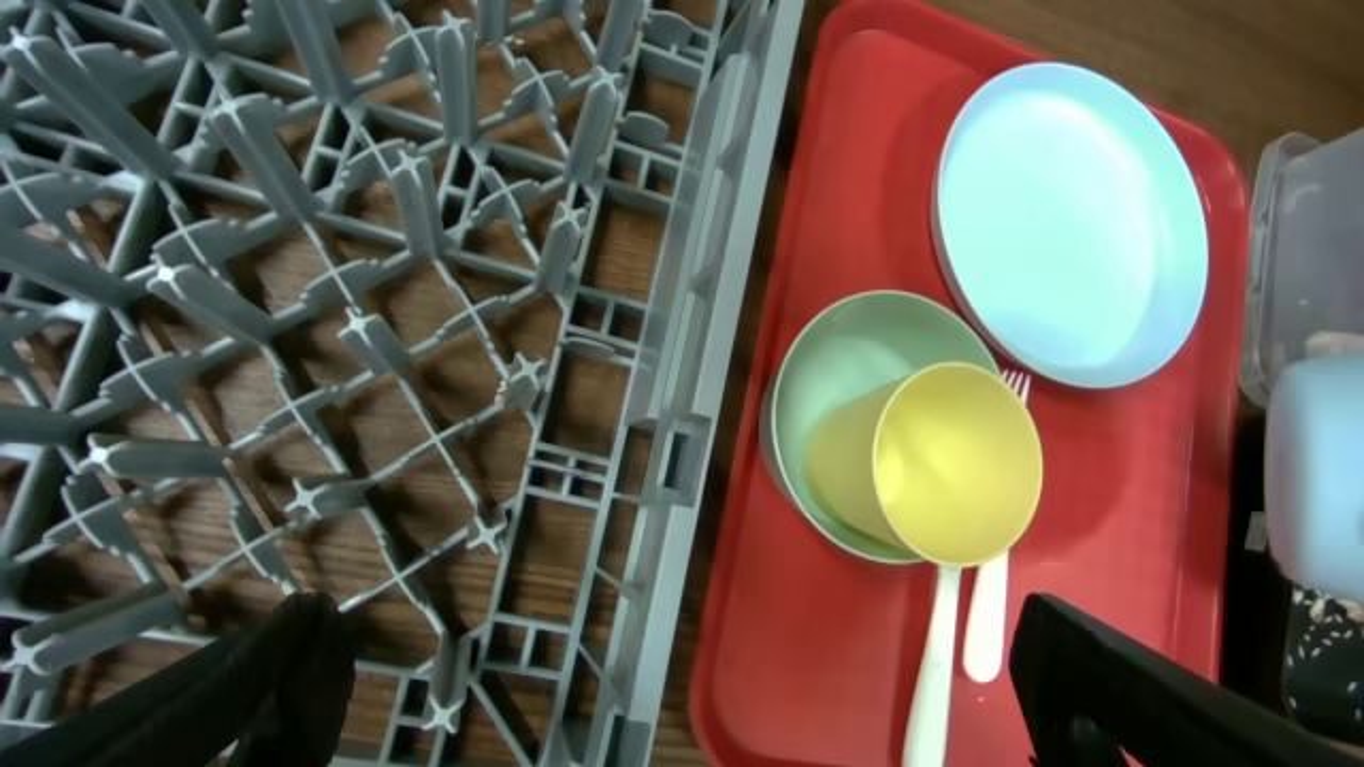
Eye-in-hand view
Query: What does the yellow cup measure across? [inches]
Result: Approximately 3.4 inches
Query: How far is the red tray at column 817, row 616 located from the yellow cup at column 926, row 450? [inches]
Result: Approximately 3.8 inches
